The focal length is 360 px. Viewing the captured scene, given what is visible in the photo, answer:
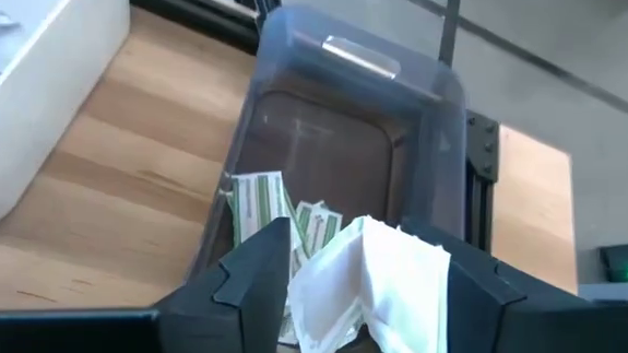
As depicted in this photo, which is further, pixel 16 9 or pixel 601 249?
pixel 601 249

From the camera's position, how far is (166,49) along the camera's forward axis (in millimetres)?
262

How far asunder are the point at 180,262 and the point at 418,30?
1.642 m

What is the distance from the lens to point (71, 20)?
0.178 m

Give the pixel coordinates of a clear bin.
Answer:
(344, 126)

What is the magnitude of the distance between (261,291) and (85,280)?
18.3cm

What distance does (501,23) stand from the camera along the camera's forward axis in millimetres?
1799

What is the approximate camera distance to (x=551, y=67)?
1.812 m

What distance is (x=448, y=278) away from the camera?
0.077 metres

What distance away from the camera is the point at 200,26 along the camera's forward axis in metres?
0.272

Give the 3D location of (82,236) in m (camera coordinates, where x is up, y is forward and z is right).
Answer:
(-0.035, 0.209, -0.136)

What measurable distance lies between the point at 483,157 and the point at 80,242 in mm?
296

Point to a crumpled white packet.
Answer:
[368, 290]

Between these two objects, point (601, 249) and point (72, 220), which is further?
point (601, 249)

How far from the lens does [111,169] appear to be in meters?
0.225

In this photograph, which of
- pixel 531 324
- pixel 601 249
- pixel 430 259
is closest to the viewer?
pixel 531 324

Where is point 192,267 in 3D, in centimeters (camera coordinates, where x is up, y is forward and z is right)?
(-5.6, 22.1, -7.5)

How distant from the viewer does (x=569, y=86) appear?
1.806 meters

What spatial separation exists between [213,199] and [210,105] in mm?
71
